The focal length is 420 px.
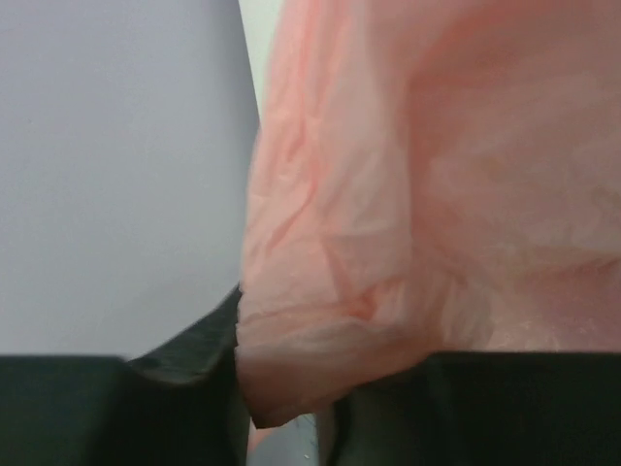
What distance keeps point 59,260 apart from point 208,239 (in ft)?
0.639

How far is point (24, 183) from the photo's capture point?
0.507 metres

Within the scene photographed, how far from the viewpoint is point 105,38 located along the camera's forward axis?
21.70 inches

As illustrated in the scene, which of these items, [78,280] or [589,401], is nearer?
[589,401]

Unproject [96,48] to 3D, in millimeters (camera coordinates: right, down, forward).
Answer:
(-286, -248, 546)

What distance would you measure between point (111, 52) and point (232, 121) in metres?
0.186

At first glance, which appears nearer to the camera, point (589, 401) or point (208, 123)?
point (589, 401)

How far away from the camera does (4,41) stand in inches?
19.64

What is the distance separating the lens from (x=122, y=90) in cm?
56.0

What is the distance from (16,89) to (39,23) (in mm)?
92

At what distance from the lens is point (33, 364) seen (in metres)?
0.032

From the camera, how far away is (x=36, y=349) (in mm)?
510

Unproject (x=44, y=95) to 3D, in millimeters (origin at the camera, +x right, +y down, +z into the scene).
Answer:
(-340, -175, 518)

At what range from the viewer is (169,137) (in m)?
0.588

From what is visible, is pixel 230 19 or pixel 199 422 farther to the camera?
pixel 230 19

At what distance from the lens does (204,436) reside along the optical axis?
6.4 cm

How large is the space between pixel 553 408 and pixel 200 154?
2.018 ft
